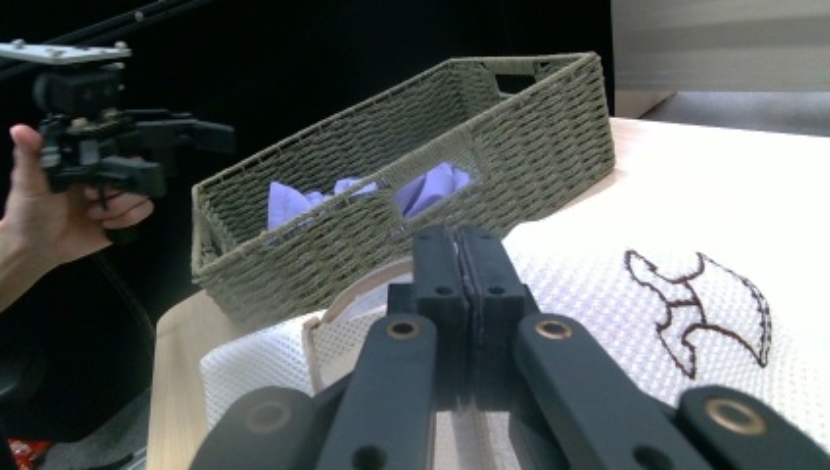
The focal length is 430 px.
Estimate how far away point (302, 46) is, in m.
0.912
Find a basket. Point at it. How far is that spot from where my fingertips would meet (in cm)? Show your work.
Where the fingertips would meet: pixel (447, 259), depth ~ 11.2 cm
Basket: pixel (525, 138), depth ~ 37.0 cm
Forward = object depth - fingertip depth = 37.0 - 11.2 = 25.8 cm
Right of the fingertips ~ 8.8 cm
Down from the fingertips ~ -9.0 cm
Total distance = sqrt(forward**2 + right**2 + down**2) = sqrt(25.8**2 + 8.8**2 + (-9.0)**2) = 28.7 cm
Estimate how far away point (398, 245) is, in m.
0.347
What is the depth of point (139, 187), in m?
0.295
